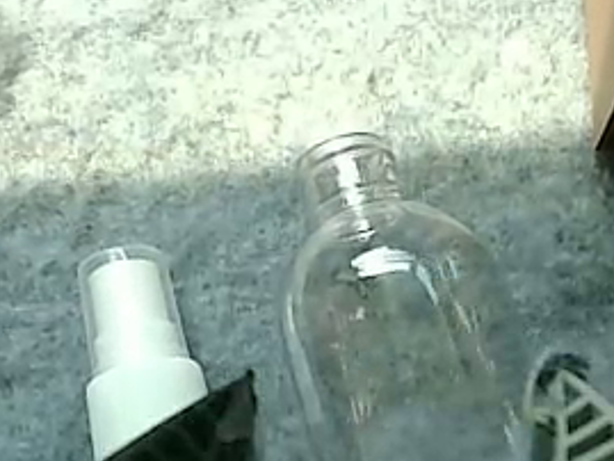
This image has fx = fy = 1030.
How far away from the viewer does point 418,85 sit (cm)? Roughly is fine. 22 centimetres or so.
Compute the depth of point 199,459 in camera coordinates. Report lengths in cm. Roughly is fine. Close to 12 centimetres.
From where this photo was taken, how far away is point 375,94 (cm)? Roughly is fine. I'd estimate 22 centimetres.
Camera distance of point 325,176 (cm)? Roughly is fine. Roughly 21 centimetres from the viewpoint.
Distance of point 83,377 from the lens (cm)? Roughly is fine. Approximately 20 centimetres.
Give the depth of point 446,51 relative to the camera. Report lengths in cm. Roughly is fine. Somewhere near 23 centimetres.
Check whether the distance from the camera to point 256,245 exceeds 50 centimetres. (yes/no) no
